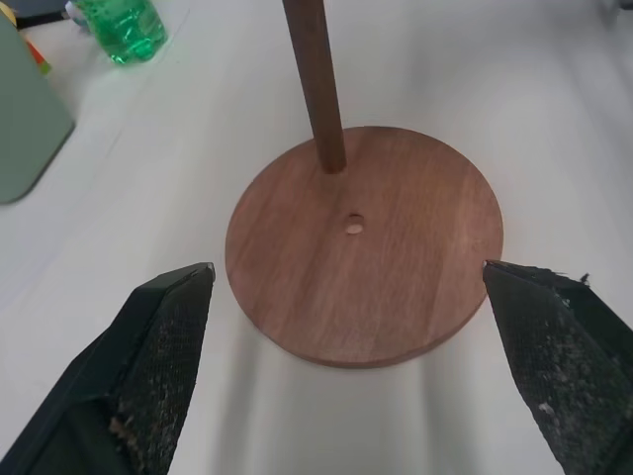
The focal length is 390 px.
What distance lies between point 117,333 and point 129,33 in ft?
1.251

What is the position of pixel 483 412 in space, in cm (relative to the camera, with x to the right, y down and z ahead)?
(6.8, 7.0, 15.7)

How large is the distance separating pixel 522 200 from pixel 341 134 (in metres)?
0.101

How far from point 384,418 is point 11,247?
27.9cm

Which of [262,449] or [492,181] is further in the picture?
[492,181]

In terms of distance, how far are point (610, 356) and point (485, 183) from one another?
15.7cm

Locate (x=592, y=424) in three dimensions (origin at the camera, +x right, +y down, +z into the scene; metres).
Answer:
(0.046, 0.031, 0.064)

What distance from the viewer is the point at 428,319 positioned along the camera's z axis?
0.172 m

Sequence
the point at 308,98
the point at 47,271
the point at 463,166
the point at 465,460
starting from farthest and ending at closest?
the point at 47,271
the point at 463,166
the point at 308,98
the point at 465,460

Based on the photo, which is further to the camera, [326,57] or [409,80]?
[409,80]

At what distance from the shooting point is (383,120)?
25.5cm

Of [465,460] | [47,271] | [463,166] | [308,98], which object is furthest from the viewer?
[47,271]

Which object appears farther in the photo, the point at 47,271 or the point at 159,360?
the point at 47,271

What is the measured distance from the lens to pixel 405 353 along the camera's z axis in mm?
167

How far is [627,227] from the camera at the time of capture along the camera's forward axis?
0.604 feet

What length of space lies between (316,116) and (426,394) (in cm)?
13.7

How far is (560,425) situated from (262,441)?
13.2cm

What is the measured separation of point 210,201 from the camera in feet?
0.830

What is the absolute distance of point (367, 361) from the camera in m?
0.169

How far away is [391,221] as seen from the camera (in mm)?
202

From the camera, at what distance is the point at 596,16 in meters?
0.267

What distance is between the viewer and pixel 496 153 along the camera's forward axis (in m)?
0.222

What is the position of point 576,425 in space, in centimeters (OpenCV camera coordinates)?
(4.6, 3.3, 6.8)
